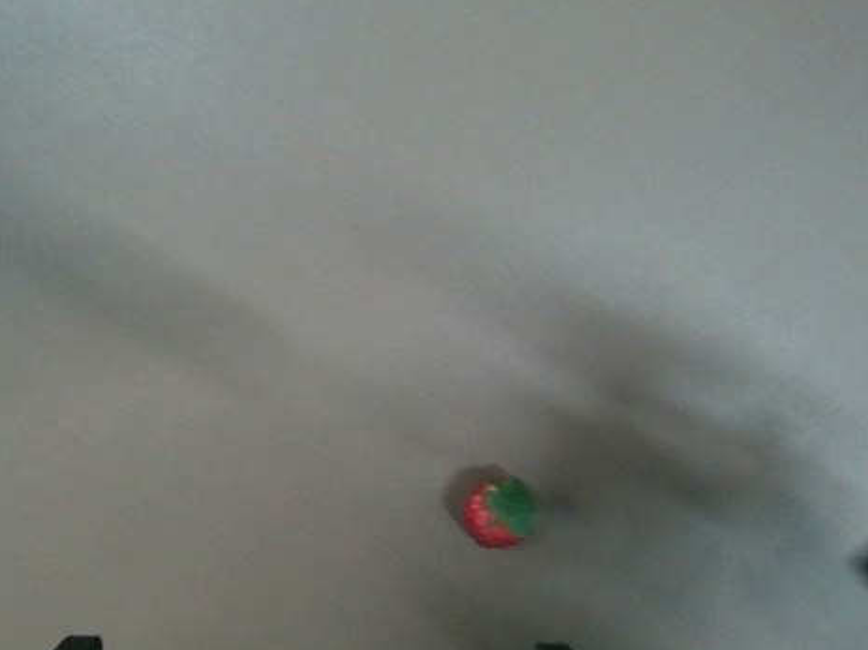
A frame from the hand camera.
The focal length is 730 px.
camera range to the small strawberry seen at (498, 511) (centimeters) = 32.1
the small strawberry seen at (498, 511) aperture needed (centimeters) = 3.2
